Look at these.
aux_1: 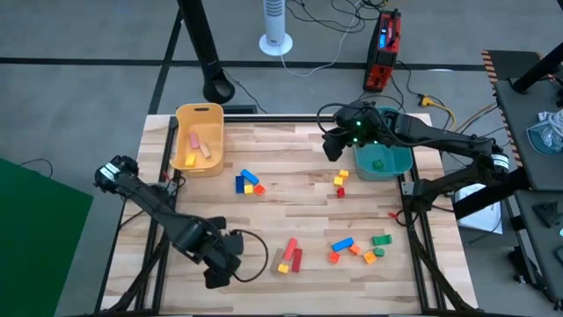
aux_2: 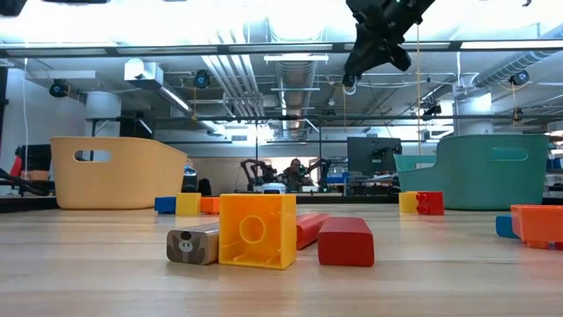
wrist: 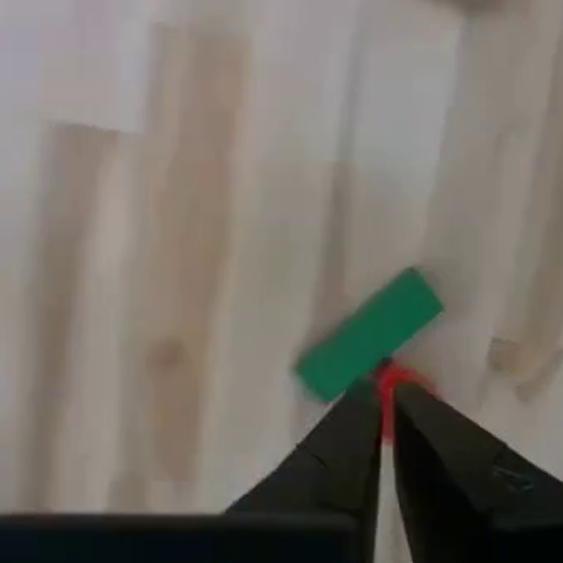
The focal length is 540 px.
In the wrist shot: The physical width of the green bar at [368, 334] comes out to 27 mm.
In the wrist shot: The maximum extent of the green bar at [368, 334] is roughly 76 mm.
